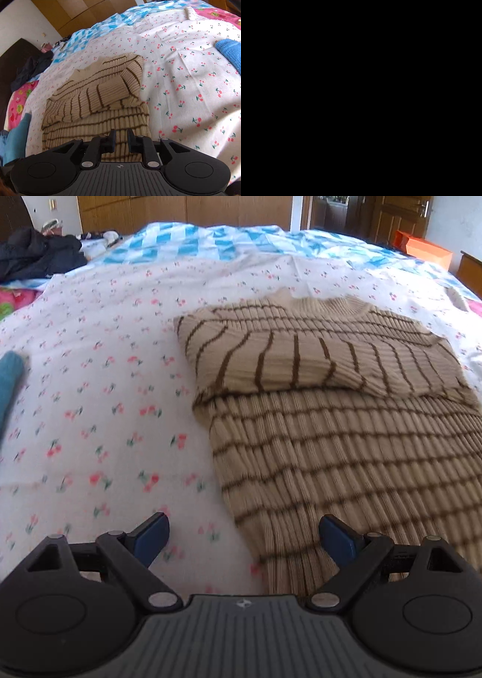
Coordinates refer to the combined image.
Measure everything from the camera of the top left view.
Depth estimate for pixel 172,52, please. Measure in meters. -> Looks like 0.232 meters.
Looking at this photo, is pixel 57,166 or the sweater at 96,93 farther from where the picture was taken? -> The sweater at 96,93, I'd say.
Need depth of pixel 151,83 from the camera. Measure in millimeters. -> Roughly 243 millimeters from the viewpoint.
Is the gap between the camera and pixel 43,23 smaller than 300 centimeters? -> Yes.
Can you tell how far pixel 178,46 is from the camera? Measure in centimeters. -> I'd say 23.9 centimeters.
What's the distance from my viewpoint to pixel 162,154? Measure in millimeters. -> Looks like 75 millimeters.
